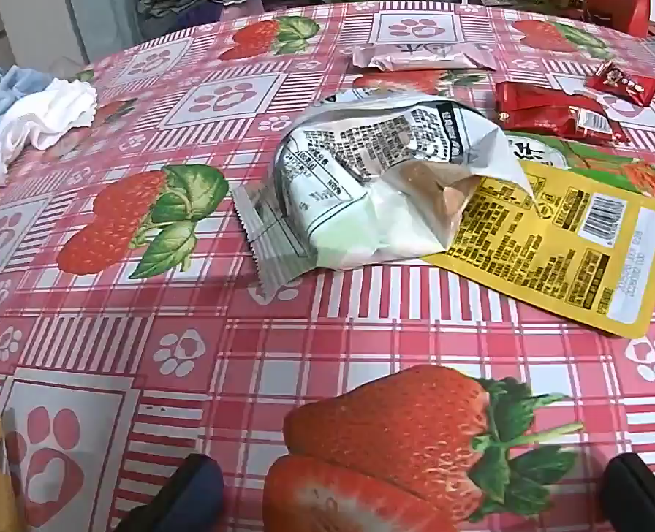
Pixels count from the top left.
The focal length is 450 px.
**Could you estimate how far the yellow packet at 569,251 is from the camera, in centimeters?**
Close to 13.5 centimeters.

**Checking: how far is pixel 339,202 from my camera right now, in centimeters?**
I'd estimate 14.5 centimeters.

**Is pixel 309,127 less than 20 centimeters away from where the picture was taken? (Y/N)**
Y

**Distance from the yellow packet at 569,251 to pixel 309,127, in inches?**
Roughly 3.9 inches.

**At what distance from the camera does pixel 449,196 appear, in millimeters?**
Depth: 138 millimeters.

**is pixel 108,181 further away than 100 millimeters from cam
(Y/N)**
Y

